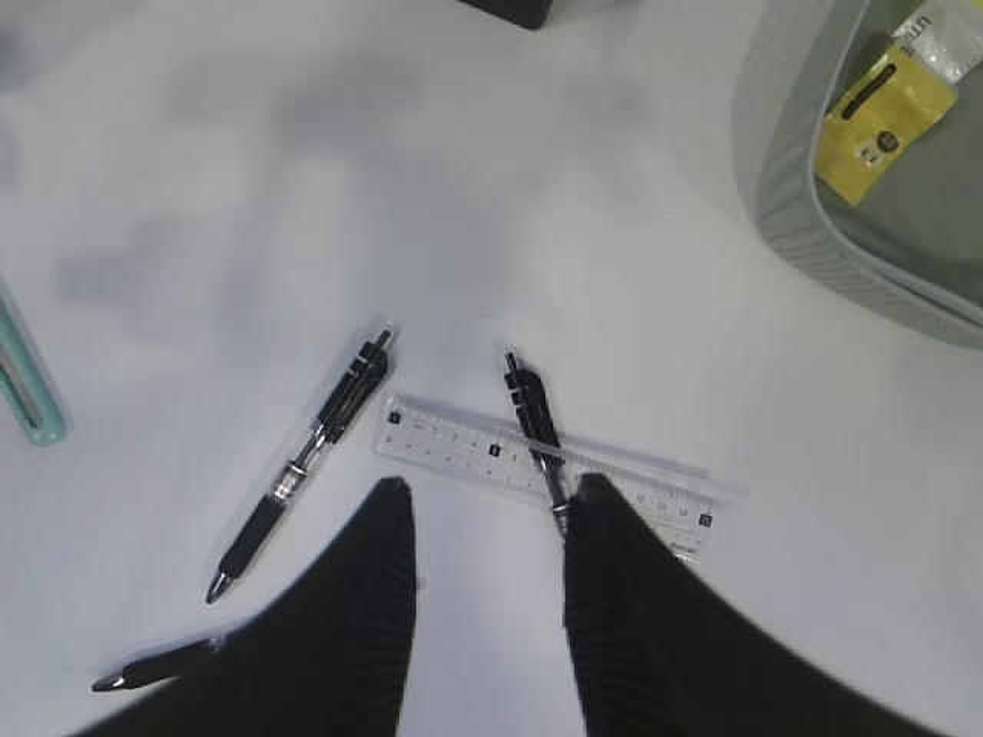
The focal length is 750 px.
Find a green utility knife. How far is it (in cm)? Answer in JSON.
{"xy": [25, 387], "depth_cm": 34.9}
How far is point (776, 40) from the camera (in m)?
0.366
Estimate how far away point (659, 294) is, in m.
0.362
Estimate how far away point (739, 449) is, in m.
0.359
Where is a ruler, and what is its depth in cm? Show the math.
Position in the image: (455, 444)
Endpoints: (384, 407), (725, 525)
Apparent span = sqrt((725 - 384)**2 + (525 - 407)**2) = 361 px
Physical span ~ 17.1 cm
Depth = focal length * physical span / apparent span = 750 * 17.1 / 361 = 35.5 cm
